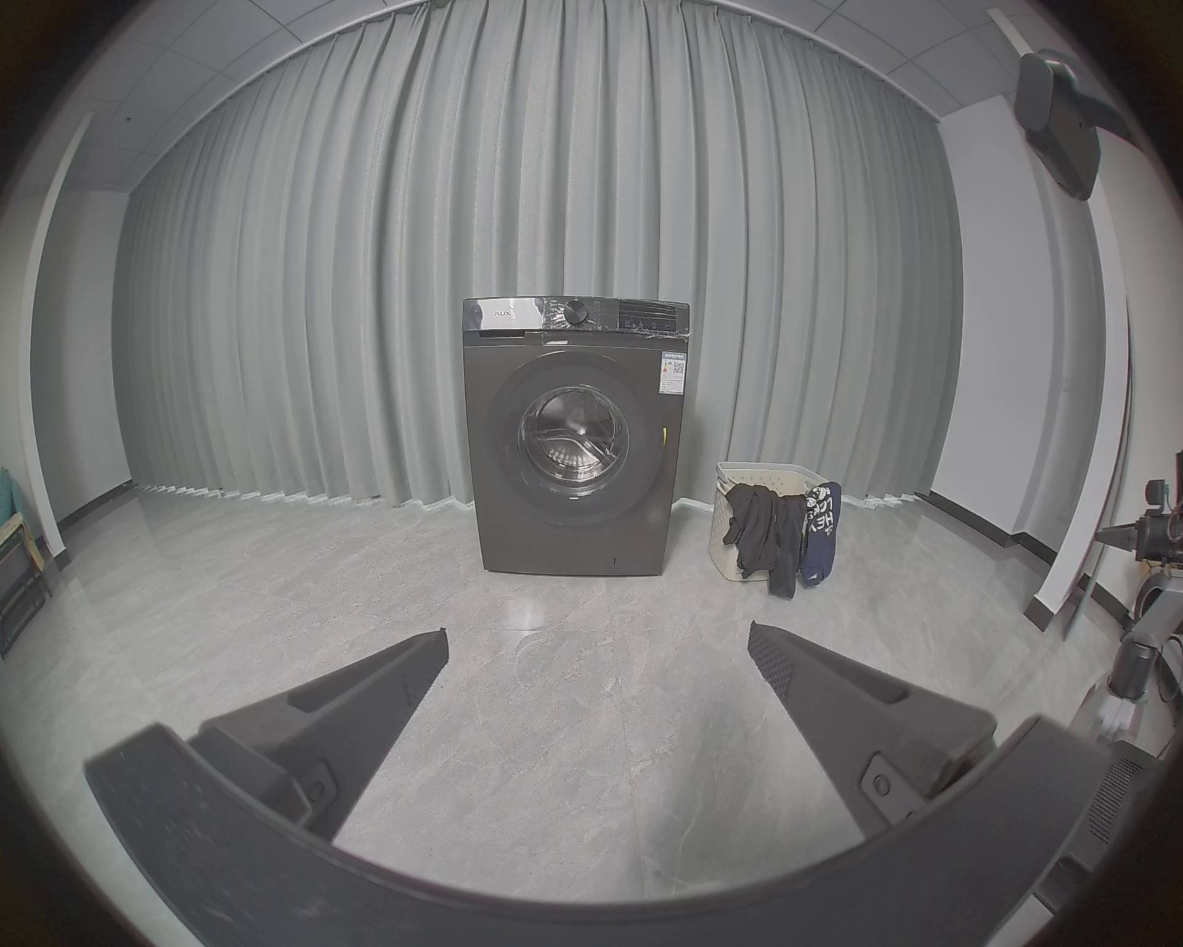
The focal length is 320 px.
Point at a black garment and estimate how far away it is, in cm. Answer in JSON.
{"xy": [766, 524], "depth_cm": 84.2}
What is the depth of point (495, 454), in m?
0.838
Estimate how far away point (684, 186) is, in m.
1.029
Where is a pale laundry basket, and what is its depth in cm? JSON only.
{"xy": [786, 478], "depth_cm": 111.1}
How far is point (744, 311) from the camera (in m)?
1.218
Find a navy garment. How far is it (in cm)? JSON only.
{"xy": [823, 501], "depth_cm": 85.1}
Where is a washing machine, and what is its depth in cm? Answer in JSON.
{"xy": [573, 383], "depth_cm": 78.4}
